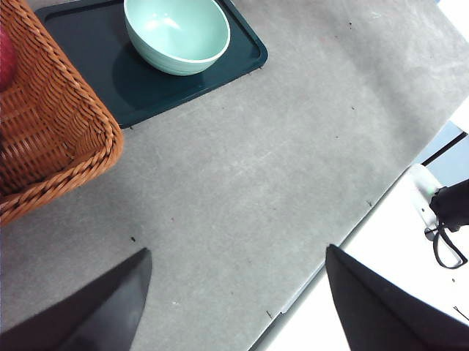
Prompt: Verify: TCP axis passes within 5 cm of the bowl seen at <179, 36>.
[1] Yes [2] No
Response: 2

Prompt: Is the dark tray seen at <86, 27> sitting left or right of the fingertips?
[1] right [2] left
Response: 2

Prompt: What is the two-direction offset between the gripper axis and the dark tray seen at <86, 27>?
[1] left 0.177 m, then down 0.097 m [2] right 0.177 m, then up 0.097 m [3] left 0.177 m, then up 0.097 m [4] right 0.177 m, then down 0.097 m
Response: 3

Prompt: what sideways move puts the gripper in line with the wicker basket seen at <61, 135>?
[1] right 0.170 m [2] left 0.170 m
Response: 2

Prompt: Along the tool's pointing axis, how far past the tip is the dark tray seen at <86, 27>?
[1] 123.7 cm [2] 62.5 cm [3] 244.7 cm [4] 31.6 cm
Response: 4

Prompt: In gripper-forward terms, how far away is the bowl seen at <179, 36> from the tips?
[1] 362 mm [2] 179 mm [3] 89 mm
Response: 1

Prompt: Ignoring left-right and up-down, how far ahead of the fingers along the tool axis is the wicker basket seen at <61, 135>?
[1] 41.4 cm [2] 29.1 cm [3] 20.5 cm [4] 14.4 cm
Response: 3

